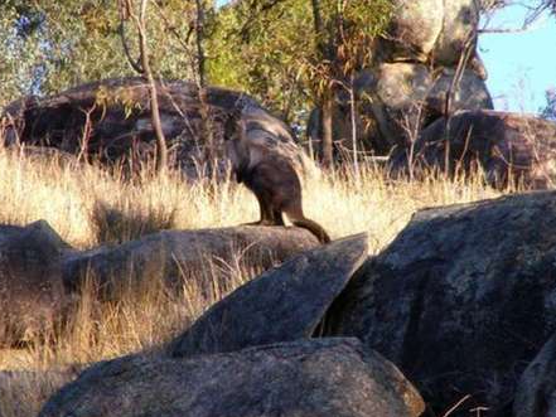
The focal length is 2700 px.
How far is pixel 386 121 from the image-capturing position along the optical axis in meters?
52.7

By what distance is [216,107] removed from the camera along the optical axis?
33.3m

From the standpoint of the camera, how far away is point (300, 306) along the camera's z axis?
10.3 metres

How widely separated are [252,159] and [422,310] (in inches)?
501

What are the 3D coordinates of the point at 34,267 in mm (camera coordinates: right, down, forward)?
(-1547, 377, 17202)

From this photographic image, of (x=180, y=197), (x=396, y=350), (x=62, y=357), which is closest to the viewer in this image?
(x=396, y=350)

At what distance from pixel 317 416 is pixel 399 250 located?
3.08 metres

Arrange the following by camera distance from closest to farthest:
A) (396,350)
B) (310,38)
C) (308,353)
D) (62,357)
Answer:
1. (308,353)
2. (396,350)
3. (62,357)
4. (310,38)

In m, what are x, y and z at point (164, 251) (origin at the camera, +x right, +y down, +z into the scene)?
(-0.73, 0.27, 17.34)

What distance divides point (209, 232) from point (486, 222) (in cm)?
840

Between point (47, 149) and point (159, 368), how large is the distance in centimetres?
2097

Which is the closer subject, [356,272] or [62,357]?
[356,272]

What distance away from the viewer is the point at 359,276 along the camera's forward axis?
1042cm

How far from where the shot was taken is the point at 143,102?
3268cm

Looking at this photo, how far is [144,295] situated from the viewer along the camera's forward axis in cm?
1662

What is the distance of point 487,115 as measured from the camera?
33725mm

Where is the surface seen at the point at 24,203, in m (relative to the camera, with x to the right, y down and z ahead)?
(-2.13, -0.04, 22.68)

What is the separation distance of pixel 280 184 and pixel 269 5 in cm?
1824

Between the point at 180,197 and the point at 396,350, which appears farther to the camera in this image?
the point at 180,197

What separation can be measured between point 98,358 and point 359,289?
458cm

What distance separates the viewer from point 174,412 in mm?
7631

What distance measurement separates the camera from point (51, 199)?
76.4 ft
